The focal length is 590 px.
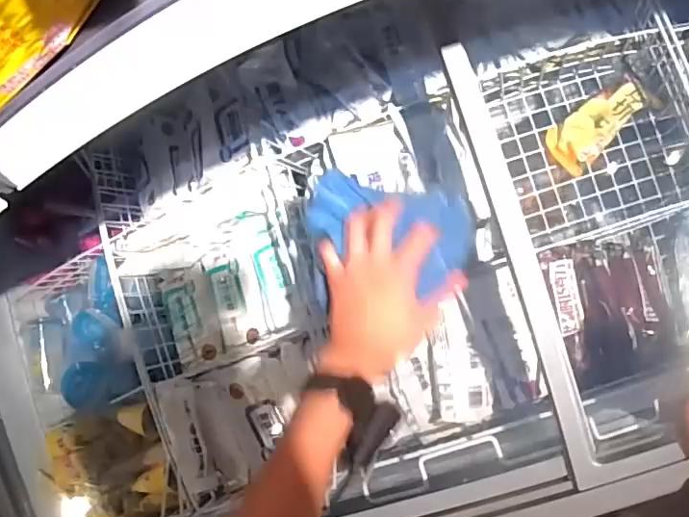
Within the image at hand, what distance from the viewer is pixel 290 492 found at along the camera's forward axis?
38.2 centimetres

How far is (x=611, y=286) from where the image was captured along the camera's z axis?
29.99 inches

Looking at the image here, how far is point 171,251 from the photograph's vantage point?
854 mm

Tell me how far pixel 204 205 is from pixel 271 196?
0.107 m

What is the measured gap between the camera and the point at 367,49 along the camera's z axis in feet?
2.555

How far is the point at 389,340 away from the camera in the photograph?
517 millimetres

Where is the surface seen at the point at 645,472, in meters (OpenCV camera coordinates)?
(0.288, 0.202, 0.490)

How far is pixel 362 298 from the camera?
52.4 cm

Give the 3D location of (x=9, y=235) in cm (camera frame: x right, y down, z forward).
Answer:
(-63.1, -7.2, 98.3)

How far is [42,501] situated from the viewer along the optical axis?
83.1 cm

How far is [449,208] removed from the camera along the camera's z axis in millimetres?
561

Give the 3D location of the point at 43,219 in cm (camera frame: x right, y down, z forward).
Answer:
(-58.1, -9.9, 103.3)

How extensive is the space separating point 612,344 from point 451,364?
0.237 m

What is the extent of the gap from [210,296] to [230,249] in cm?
9.5

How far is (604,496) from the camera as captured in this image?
1.653 feet
